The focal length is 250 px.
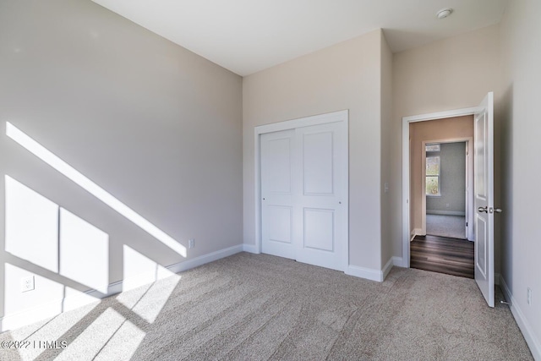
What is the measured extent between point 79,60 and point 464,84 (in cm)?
439

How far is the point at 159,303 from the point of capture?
2461mm

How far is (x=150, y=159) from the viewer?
9.87 feet

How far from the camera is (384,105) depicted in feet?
10.1

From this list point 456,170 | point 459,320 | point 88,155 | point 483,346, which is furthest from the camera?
point 456,170

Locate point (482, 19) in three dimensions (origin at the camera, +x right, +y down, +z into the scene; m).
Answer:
(2.42, -1.83, 2.81)

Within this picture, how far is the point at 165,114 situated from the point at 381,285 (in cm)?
336

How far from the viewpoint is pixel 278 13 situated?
268cm

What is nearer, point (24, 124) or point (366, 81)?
point (24, 124)

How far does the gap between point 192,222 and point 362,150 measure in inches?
97.3

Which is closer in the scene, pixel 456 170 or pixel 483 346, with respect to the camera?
pixel 483 346

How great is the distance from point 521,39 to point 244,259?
392 centimetres

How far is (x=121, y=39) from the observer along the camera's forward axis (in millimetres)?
2756

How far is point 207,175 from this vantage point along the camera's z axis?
12.1 ft

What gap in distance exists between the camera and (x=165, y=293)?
266 cm

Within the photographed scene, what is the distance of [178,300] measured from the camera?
8.23ft

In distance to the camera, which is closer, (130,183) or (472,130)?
(130,183)

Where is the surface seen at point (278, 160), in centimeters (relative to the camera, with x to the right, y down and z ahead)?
(13, -33, 396)

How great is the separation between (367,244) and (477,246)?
1.21 meters

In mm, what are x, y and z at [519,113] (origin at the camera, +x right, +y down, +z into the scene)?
(2123, -570, 2100)

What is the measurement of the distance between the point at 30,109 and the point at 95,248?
1.41 meters

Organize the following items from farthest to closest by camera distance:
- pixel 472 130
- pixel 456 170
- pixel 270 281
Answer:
pixel 456 170
pixel 472 130
pixel 270 281

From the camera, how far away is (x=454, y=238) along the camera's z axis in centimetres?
501
